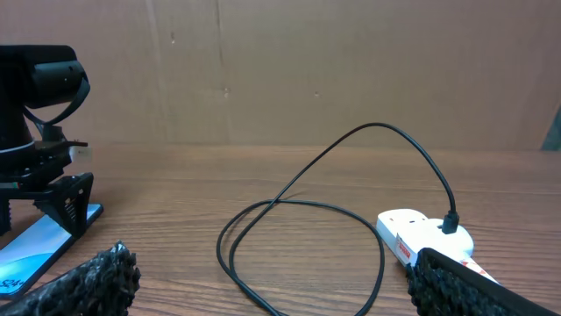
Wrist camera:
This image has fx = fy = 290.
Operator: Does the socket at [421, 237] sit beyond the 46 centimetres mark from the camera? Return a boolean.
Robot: false
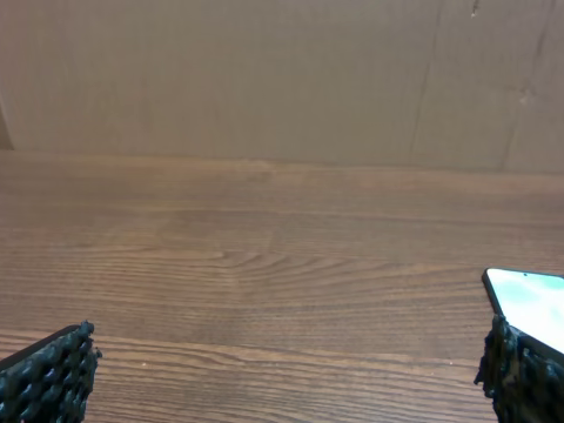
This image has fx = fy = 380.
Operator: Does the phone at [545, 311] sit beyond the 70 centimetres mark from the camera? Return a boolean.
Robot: false
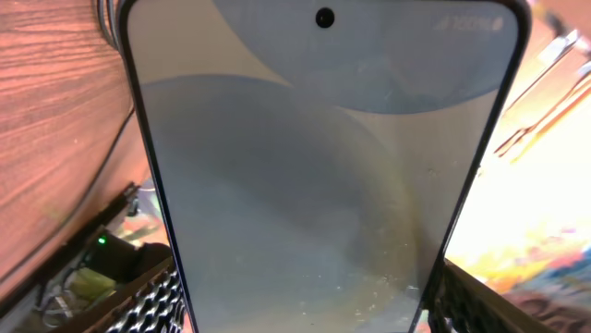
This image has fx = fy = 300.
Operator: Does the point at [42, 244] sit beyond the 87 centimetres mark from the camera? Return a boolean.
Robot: false
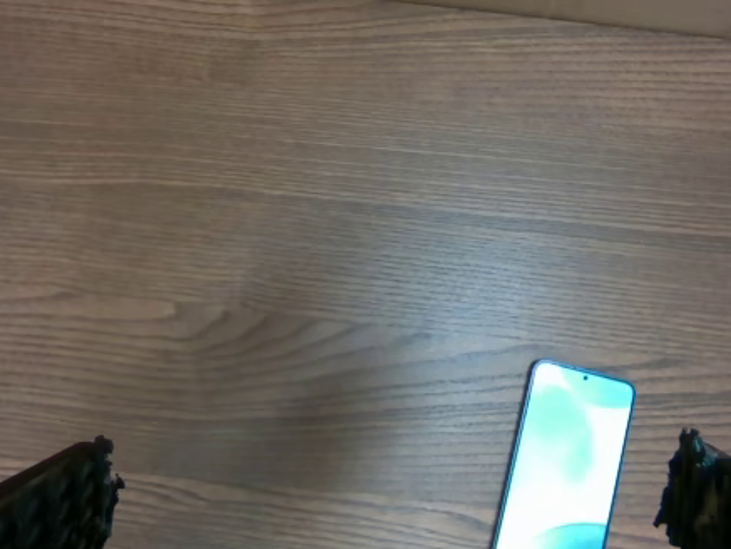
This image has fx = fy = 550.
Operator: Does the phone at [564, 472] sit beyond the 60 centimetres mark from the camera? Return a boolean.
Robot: false
